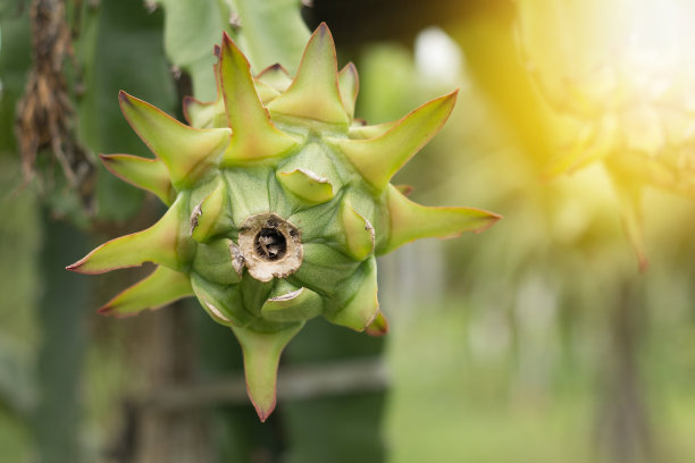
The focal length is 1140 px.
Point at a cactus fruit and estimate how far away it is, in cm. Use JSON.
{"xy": [273, 204], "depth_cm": 31.1}
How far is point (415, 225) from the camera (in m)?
0.34
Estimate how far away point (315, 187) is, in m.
0.31
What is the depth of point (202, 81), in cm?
37.8
